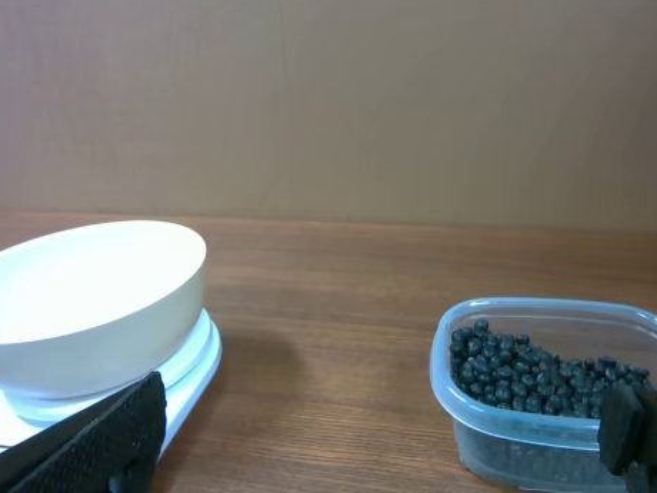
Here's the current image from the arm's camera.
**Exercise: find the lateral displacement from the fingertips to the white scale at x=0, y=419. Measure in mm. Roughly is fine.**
left: 259 millimetres

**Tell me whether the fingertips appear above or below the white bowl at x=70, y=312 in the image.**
below

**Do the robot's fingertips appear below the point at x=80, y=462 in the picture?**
no

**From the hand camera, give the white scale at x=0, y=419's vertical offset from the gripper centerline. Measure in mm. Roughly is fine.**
down: 166 millimetres

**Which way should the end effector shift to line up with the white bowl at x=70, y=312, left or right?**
left

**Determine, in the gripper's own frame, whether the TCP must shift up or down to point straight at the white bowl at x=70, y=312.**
down

